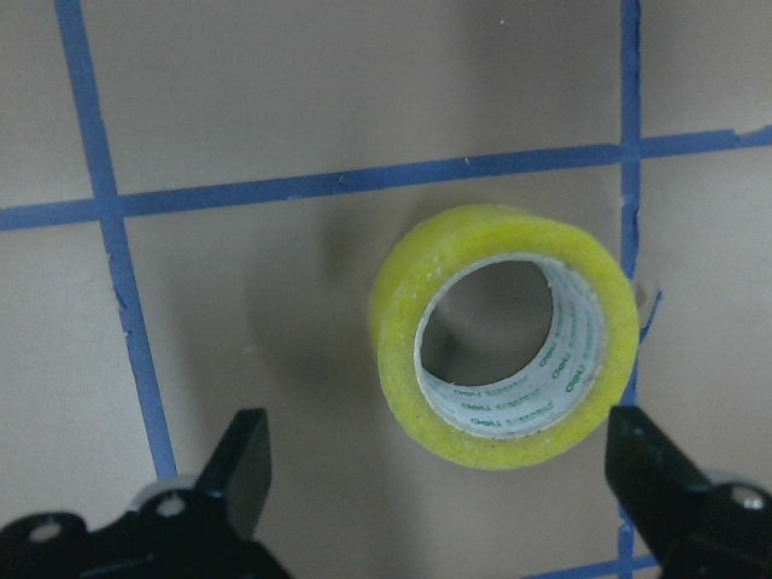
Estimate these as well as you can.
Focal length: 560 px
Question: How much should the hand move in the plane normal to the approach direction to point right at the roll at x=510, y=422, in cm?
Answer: 4 cm to the right, then 4 cm down

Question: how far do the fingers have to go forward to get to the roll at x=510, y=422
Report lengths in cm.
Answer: 8 cm

